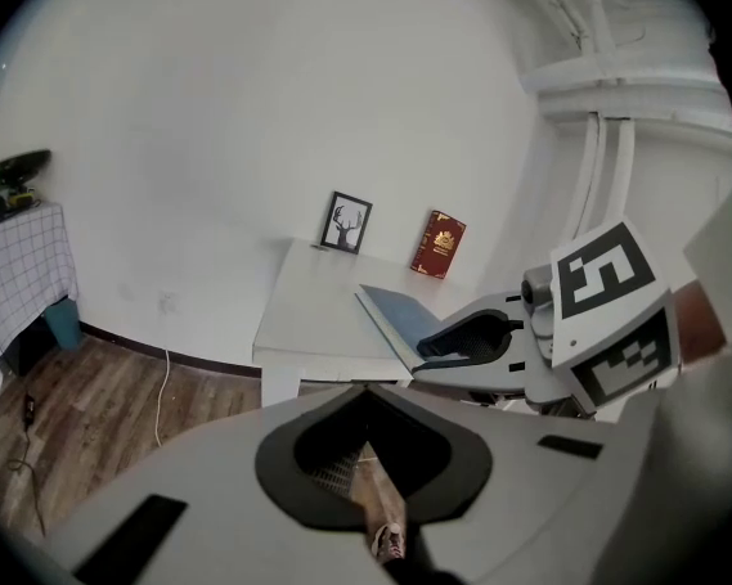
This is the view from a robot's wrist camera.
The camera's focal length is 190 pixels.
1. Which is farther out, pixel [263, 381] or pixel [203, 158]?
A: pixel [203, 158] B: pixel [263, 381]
A
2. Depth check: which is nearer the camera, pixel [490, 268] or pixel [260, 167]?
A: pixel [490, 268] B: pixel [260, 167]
B
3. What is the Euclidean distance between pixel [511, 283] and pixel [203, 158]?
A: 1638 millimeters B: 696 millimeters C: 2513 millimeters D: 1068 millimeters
A
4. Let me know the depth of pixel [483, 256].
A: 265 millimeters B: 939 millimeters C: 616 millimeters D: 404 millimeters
B
